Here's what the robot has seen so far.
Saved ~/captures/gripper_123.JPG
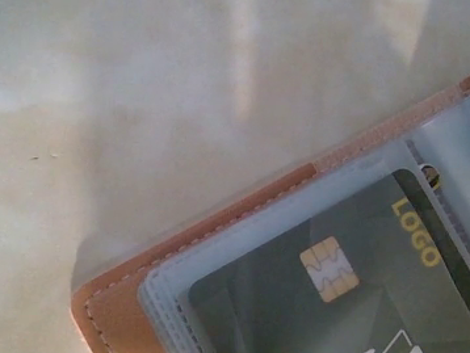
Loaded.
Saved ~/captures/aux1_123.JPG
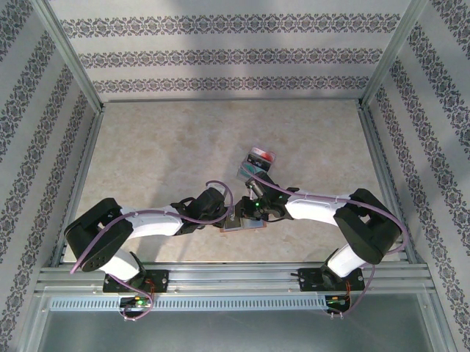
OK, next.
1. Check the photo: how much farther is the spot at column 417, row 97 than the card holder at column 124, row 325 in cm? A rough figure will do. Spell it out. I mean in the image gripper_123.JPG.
three centimetres
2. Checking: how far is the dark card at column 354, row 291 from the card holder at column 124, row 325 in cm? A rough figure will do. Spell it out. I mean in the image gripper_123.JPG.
five centimetres
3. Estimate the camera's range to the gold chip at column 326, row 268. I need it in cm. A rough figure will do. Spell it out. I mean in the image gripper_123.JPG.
ten centimetres
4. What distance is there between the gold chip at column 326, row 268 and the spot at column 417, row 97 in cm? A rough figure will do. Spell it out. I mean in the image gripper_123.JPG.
five centimetres
